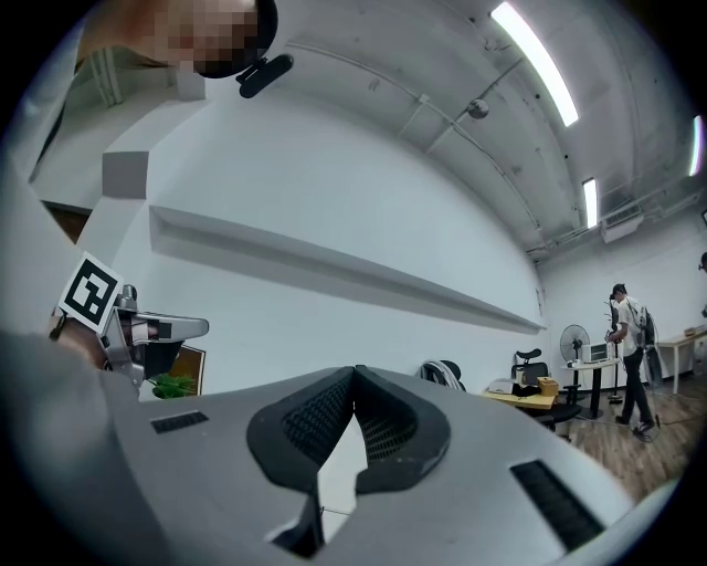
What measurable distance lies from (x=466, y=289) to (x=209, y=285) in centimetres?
143.9

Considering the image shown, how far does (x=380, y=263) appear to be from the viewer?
2.476 ft

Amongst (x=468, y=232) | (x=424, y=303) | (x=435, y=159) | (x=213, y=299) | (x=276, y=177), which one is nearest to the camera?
(x=213, y=299)

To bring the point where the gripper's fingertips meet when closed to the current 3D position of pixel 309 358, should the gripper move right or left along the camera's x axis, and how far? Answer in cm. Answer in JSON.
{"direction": "left", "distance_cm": 18.5}

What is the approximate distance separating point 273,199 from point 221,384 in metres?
0.788

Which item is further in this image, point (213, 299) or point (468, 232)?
point (468, 232)

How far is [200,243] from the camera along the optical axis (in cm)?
58.9

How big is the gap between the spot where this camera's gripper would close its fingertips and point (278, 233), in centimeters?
61.8

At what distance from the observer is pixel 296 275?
0.741 m

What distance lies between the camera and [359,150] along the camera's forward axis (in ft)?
3.189

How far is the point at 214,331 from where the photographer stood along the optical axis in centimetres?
54.3

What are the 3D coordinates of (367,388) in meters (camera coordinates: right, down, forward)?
(0.008, 0.065, 0.093)

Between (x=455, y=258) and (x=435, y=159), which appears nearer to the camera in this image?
(x=455, y=258)

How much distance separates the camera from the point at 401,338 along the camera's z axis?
0.881 meters

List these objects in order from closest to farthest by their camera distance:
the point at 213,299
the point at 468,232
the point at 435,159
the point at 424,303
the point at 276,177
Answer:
1. the point at 213,299
2. the point at 276,177
3. the point at 424,303
4. the point at 468,232
5. the point at 435,159

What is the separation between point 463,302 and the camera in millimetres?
1137

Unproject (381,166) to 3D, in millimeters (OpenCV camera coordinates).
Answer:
(187, -808, 1009)

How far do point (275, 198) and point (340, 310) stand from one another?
1.908 ft

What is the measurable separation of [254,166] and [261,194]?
0.638 ft

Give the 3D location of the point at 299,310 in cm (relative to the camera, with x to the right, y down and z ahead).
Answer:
(-24.0, 11.8, 70.9)

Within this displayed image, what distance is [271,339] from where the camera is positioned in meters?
0.629

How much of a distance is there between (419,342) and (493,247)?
1.451m

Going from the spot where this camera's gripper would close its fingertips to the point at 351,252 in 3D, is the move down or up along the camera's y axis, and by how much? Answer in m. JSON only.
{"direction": "up", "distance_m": 0.185}

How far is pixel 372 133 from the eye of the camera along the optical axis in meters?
1.145

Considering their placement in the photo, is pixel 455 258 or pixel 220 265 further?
pixel 455 258

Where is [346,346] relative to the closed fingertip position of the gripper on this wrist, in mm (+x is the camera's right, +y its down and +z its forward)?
(-31, 241, 643)

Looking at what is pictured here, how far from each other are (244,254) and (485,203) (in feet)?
9.099
